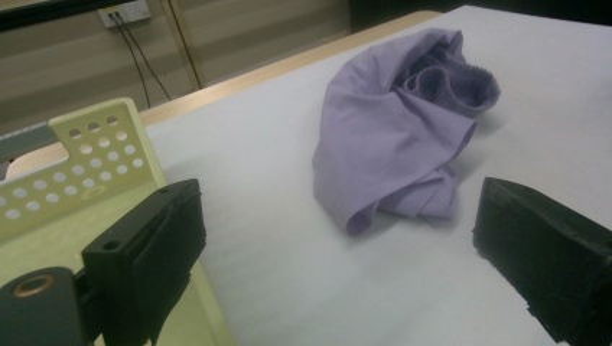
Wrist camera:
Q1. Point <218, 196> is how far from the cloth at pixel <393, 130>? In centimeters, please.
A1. They're about 16.4 cm apart.

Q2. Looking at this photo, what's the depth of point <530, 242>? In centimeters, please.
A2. Estimated at 7.4 cm.

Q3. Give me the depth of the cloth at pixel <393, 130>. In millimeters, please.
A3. That's 261 mm.

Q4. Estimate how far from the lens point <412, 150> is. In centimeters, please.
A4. I'd estimate 25.1 cm.

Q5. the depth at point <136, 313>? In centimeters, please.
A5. 6.3 cm.

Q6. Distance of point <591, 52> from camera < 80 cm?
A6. yes

